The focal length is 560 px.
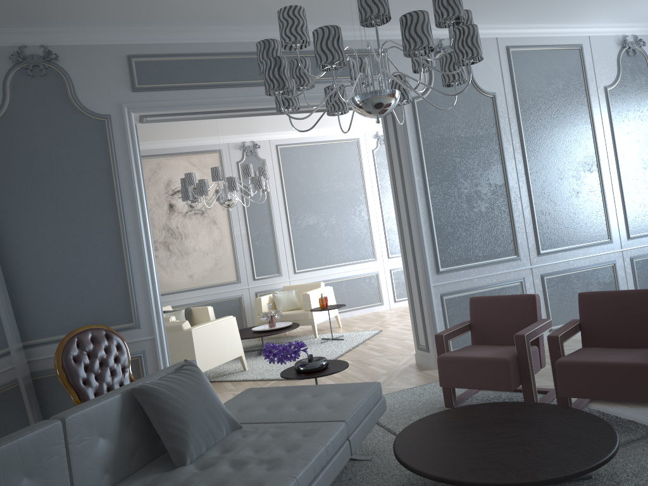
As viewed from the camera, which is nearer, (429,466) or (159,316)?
(429,466)

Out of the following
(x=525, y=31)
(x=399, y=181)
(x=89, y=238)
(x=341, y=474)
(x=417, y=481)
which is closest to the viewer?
(x=417, y=481)

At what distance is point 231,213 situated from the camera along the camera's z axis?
765 centimetres

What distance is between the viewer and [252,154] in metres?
7.80

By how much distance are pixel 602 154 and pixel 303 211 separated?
13.3ft

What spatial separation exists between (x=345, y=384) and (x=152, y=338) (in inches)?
58.9

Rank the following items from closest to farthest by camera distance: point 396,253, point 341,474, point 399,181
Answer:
1. point 341,474
2. point 399,181
3. point 396,253

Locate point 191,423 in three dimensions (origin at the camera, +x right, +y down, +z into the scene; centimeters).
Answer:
(-52, 75, 220)

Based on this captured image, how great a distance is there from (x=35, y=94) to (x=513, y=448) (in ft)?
11.3

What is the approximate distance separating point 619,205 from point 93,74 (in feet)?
15.0

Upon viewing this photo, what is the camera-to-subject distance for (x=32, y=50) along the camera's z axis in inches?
143

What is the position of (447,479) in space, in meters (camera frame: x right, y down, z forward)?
(0.44, 0.87, 1.98)

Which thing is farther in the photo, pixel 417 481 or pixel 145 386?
pixel 417 481

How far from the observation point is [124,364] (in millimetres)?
3528

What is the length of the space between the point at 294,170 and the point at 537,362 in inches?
205

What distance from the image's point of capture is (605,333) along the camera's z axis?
3.13m

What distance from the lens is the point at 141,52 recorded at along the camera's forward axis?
3.86 meters

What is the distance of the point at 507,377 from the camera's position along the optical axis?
3054 mm

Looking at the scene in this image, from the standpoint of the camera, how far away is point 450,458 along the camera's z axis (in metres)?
2.15

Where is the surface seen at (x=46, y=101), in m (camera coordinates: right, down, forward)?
(-1.80, -0.85, 3.64)

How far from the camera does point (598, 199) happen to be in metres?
5.10

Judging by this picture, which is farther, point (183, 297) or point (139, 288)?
point (183, 297)

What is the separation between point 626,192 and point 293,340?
389 centimetres
